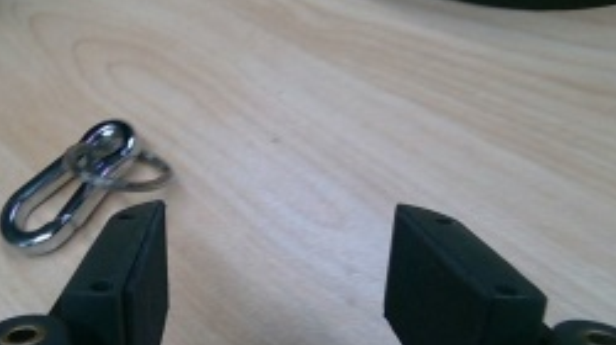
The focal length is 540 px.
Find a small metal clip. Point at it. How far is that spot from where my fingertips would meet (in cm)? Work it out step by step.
Where the fingertips would meet: pixel (277, 257), depth ≈ 11.2 cm
Small metal clip: pixel (97, 161), depth ≈ 16.0 cm
Forward = object depth - fingertip depth = 16.0 - 11.2 = 4.8 cm
Right of the fingertips ≈ -5.0 cm
Down from the fingertips ≈ -2.6 cm
Distance = √(forward² + right² + down²) = √(4.8² + (-5.0)² + (-2.6)²) = 7.4 cm
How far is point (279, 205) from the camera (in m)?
0.146
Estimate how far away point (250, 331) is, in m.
0.127
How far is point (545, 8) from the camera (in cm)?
17.2
